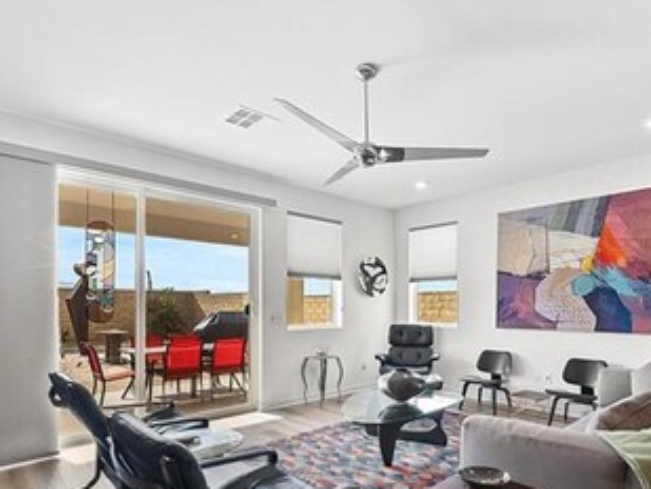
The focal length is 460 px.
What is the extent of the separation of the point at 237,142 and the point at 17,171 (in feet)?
5.64

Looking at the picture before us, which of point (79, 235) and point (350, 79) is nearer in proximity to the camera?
point (350, 79)

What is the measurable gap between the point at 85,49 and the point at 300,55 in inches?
50.3

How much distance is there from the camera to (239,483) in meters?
2.08

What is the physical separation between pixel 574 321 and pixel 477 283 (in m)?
1.38

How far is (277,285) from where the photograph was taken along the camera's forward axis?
566 centimetres

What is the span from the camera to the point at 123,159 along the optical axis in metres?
4.65

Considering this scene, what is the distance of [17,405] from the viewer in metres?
3.88

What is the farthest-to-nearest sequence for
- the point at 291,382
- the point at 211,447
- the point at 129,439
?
1. the point at 291,382
2. the point at 211,447
3. the point at 129,439

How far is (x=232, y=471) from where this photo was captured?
11.5 feet

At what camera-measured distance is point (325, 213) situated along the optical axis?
623 centimetres

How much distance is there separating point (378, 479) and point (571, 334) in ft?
9.66

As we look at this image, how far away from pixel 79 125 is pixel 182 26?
79.6 inches

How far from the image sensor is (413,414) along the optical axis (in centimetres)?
336

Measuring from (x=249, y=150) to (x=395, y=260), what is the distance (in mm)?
3110

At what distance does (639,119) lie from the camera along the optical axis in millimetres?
3538

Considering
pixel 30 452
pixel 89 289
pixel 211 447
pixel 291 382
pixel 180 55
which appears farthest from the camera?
pixel 291 382

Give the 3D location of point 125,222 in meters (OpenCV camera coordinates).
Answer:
(-1.86, -0.15, 4.82)

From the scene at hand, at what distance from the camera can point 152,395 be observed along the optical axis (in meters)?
5.27

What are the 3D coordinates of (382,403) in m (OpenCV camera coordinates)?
(0.54, 1.40, 3.79)

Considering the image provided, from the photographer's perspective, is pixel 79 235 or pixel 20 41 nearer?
pixel 20 41

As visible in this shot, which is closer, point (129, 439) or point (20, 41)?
point (129, 439)

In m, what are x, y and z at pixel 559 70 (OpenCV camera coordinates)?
(1.57, -1.11, 2.94)
